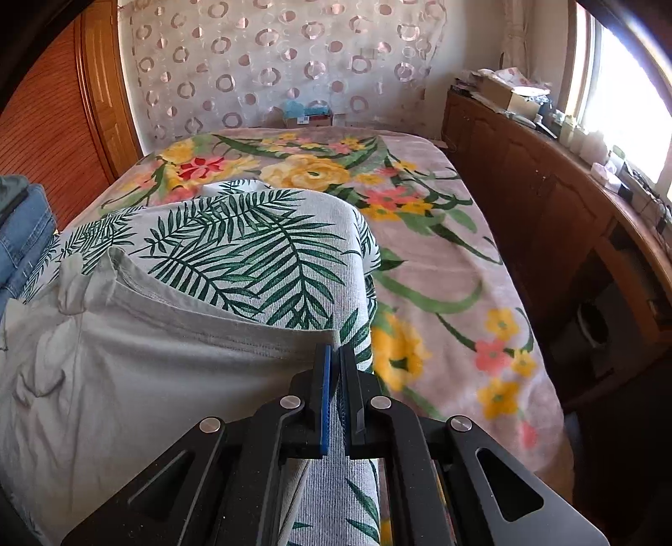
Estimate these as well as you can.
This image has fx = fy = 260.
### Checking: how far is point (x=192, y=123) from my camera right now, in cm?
Around 145.3 cm

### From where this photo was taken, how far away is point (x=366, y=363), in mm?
Around 135 mm

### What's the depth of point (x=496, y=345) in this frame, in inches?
Around 16.3 in

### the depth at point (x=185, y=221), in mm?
Around 216 mm

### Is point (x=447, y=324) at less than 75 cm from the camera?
Yes

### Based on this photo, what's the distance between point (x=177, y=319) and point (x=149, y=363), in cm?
Around 3.5 cm

